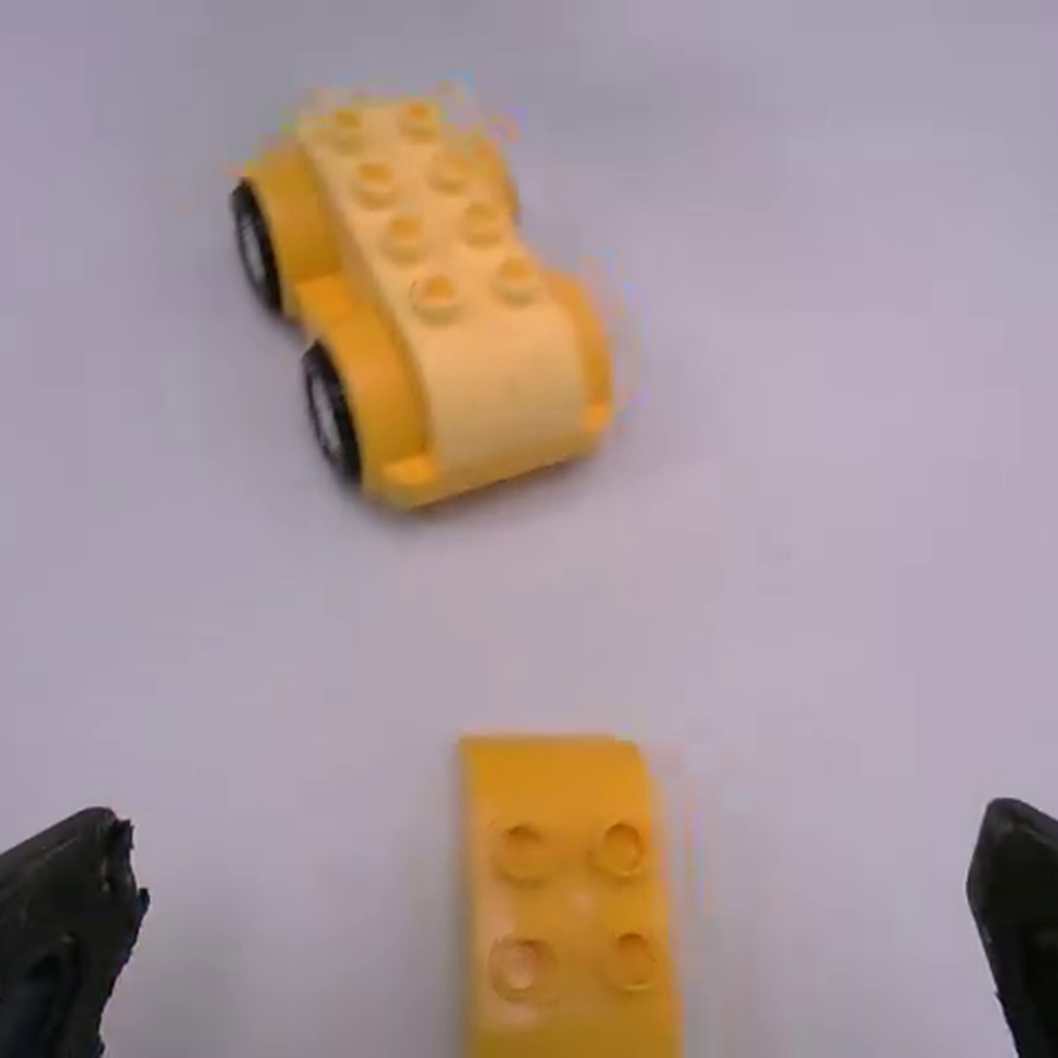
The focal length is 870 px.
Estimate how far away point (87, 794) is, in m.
0.147
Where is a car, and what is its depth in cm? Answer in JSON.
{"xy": [424, 298], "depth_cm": 15.8}
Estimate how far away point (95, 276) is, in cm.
20.0
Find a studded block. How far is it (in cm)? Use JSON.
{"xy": [571, 902], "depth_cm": 13.2}
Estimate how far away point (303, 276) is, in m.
0.184
